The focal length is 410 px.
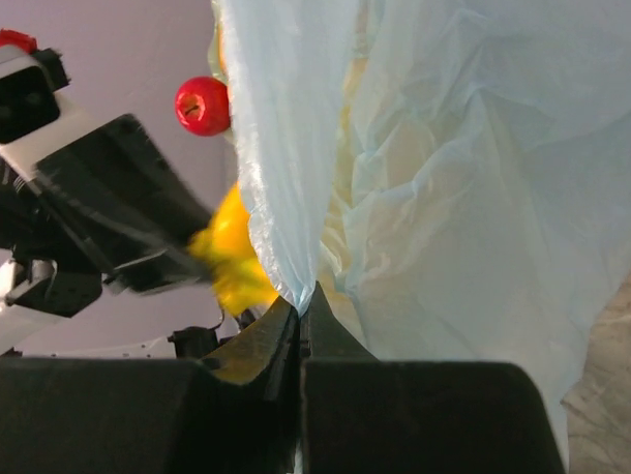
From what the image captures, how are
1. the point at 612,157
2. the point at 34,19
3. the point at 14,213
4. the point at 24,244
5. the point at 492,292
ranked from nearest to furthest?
the point at 612,157, the point at 492,292, the point at 14,213, the point at 24,244, the point at 34,19

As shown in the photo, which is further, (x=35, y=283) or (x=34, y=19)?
(x=34, y=19)

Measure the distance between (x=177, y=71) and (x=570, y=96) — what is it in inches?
28.49

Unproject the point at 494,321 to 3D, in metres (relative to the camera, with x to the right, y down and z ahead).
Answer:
(0.100, 0.047, 0.224)

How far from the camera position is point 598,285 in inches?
7.57

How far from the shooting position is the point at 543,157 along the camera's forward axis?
20.9cm

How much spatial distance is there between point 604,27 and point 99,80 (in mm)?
763

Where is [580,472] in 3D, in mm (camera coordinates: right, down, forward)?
(137, 122, 207)

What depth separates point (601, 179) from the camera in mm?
190

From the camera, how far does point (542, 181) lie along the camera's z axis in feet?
0.690

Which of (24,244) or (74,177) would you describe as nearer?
(74,177)

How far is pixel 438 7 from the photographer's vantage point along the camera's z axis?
8.41 inches

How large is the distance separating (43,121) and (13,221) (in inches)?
4.19

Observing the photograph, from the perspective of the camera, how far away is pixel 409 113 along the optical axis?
22.7cm

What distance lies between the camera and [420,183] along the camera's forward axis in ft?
0.759

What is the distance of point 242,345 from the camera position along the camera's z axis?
8.6 centimetres

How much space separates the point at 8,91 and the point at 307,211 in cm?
20.1
